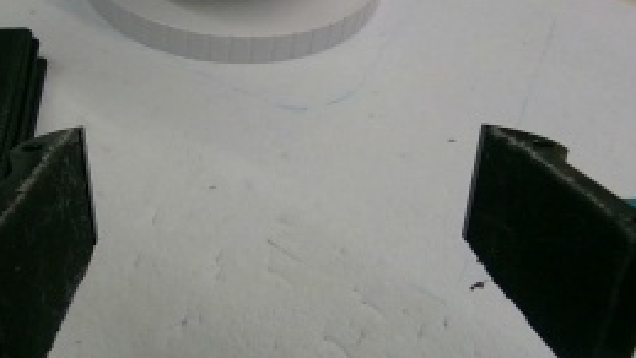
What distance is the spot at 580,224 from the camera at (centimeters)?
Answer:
The depth is 8.8 centimeters.
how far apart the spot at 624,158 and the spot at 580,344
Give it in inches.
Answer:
Just about 7.7 inches.
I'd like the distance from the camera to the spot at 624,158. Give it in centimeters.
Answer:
That's 25.6 centimeters.
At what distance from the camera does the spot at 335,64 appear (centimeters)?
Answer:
It's 26.3 centimeters away.
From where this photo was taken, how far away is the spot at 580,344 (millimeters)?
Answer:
88 millimeters from the camera.
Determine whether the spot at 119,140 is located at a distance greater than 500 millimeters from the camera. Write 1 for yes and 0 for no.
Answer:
0
